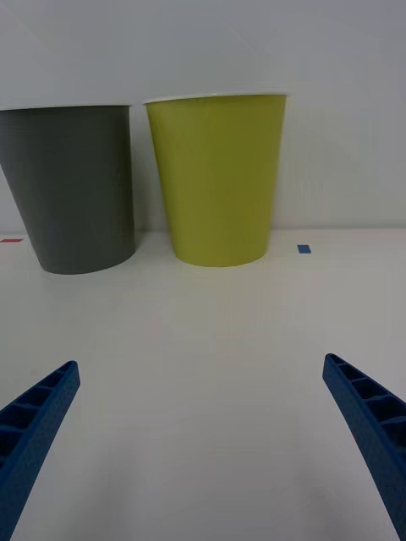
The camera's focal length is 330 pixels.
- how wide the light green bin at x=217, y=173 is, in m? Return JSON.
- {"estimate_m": 0.165}
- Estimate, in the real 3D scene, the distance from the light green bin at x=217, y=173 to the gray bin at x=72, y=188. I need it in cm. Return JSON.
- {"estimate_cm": 19.3}
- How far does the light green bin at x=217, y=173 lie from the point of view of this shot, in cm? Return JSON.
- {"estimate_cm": 43.2}
